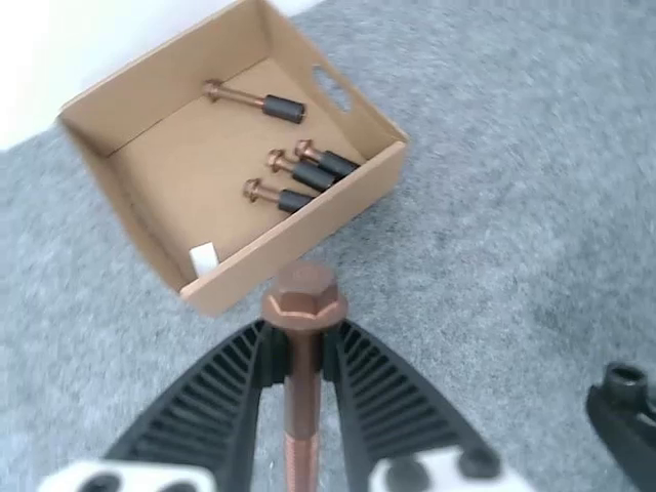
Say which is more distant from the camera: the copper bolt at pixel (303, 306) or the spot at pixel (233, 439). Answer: the copper bolt at pixel (303, 306)
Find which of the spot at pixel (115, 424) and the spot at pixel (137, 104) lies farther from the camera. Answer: the spot at pixel (137, 104)
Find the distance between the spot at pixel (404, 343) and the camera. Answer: 34.1 cm
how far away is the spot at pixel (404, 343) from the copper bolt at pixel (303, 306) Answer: 24.5 cm
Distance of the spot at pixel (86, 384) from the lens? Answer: 33.7 cm
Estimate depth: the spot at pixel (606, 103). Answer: 40.7 cm
